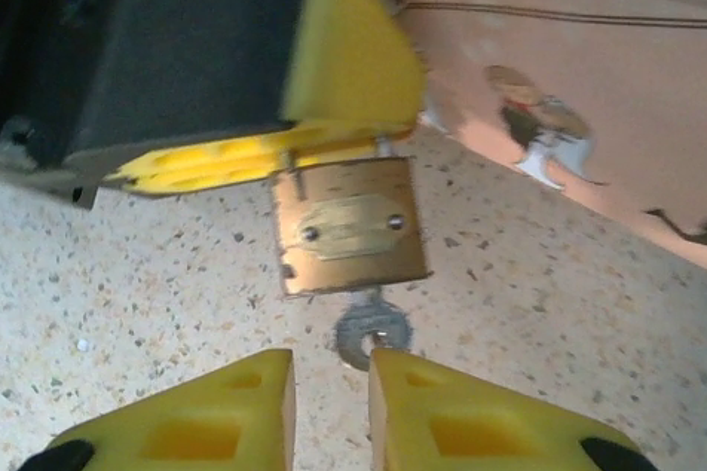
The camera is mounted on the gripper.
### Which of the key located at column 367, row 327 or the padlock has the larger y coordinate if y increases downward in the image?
The key

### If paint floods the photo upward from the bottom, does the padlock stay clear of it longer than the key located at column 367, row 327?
Yes

